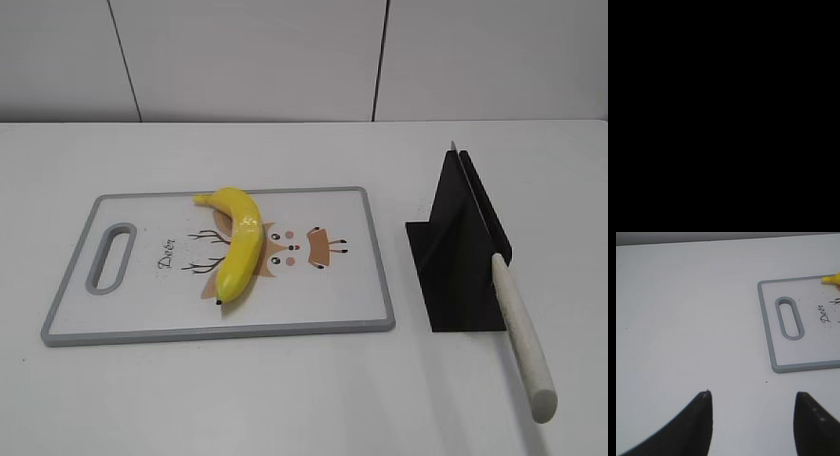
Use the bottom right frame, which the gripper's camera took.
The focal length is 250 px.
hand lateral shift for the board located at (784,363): 2.2in right
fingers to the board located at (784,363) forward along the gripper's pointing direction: 10.1in
